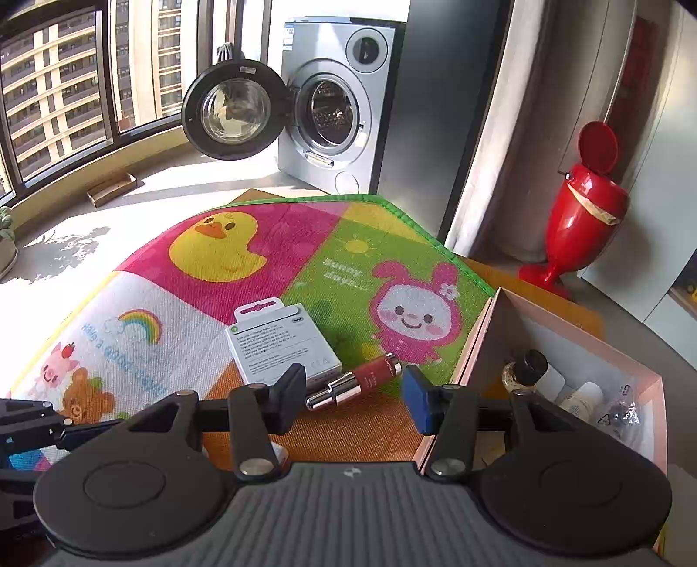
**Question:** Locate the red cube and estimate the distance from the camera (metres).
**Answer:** Not in view

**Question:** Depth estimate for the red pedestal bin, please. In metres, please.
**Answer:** 0.816

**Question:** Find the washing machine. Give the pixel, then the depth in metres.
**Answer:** (335, 108), 1.283 m

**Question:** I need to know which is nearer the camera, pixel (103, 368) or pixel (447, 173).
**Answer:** pixel (103, 368)

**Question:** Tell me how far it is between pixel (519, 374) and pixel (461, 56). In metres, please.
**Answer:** 1.030

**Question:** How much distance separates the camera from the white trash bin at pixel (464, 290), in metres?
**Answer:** Not visible

